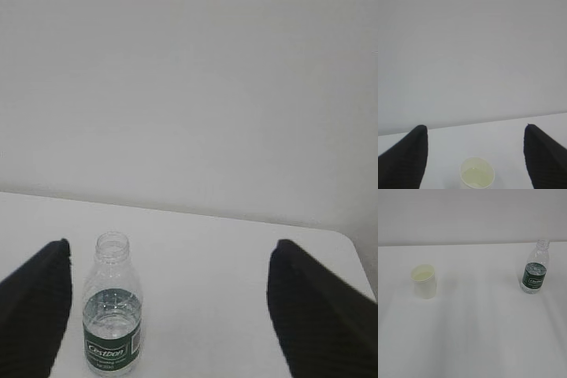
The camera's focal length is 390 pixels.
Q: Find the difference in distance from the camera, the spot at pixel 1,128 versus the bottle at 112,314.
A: That's about 0.237 m.
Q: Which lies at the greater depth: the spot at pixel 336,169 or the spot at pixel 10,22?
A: The spot at pixel 336,169 is further.
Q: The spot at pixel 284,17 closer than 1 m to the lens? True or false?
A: True
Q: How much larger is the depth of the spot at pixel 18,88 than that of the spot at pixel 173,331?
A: The gap is 0.080 m.
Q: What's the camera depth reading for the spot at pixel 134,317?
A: 0.369 m.
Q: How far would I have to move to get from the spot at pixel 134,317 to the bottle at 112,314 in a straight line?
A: About 0.023 m apart.
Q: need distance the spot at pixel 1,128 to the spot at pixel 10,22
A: They're about 0.171 m apart.
